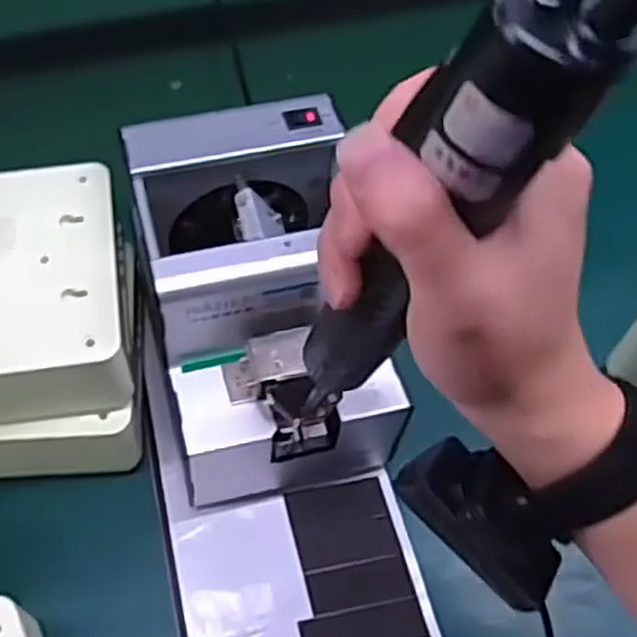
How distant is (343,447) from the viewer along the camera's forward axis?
495mm

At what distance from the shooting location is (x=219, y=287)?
382 mm

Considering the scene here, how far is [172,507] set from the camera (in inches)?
18.11

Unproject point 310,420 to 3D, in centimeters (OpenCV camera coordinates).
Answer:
(-0.5, 5.5, 41.9)

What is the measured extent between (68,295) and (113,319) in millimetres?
31

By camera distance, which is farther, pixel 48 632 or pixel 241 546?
pixel 241 546

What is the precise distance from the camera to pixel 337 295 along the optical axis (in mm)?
278

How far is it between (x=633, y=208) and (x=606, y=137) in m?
0.086

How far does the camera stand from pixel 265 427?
41.3 centimetres

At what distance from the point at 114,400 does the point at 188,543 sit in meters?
0.098

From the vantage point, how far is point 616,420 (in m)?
0.282

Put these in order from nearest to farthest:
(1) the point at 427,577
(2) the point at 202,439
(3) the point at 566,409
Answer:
(3) the point at 566,409, (2) the point at 202,439, (1) the point at 427,577

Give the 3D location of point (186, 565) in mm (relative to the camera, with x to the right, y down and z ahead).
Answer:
(-77, 142, 443)

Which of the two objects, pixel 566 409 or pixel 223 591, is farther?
pixel 223 591

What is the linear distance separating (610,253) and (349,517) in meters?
0.604

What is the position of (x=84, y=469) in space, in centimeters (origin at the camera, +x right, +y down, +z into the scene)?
(-14.3, 9.2, 46.3)

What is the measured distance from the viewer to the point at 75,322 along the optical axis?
0.400m

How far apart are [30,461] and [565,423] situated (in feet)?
1.023

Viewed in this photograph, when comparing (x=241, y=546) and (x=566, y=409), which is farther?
(x=241, y=546)

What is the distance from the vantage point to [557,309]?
0.860 ft

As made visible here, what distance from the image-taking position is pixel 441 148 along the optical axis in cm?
22.0

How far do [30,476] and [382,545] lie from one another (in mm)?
215

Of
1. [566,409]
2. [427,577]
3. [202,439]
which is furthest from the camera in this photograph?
[427,577]
